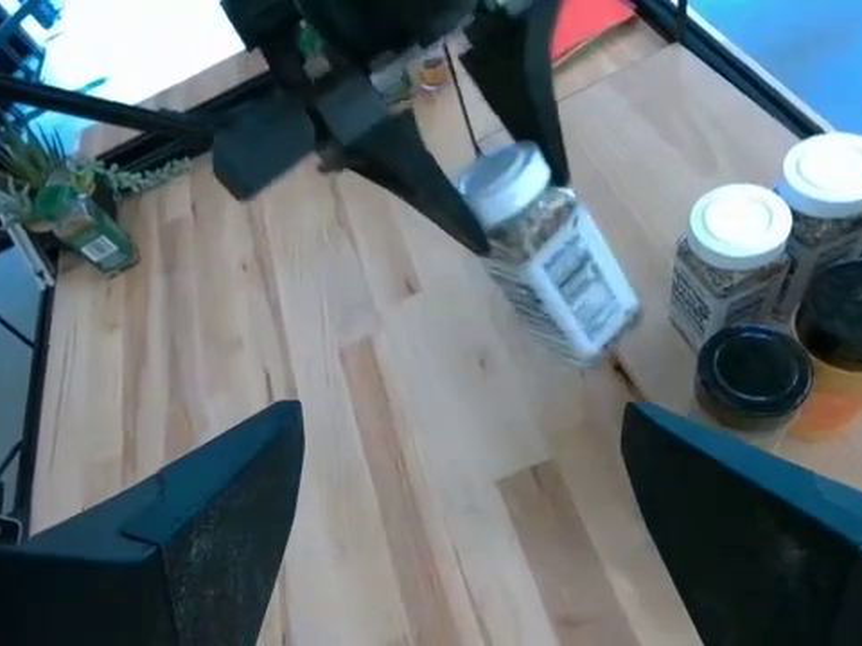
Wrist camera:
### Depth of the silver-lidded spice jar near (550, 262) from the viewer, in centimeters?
Roughly 25.2 cm from the viewpoint.

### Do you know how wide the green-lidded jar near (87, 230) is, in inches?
It measures about 2.1 in.

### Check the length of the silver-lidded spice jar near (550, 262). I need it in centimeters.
About 11.0 cm.

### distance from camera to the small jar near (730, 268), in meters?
Roughly 0.283 m.

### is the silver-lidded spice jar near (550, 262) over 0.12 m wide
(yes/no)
No

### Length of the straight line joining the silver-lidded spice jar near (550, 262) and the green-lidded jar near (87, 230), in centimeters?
Roughly 53.8 cm.

